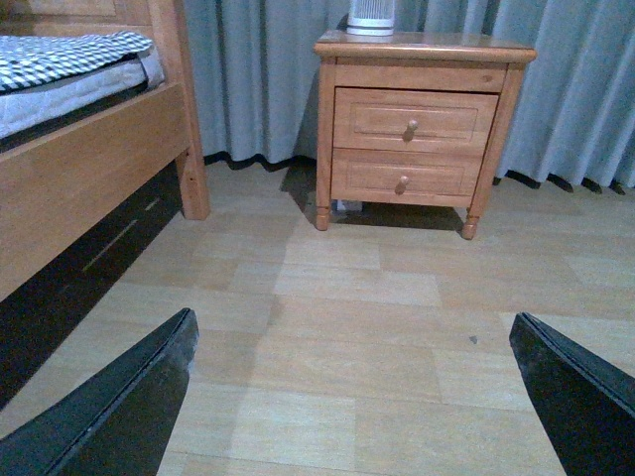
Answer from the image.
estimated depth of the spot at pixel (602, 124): 1.23 meters
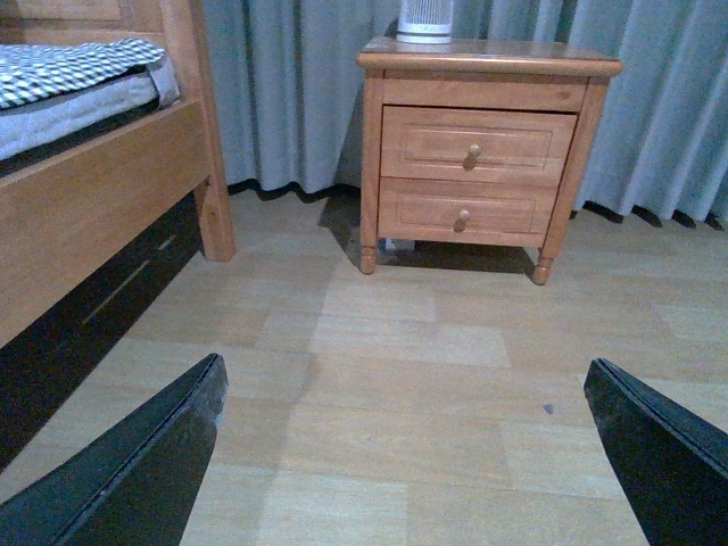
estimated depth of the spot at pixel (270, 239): 1.20 meters
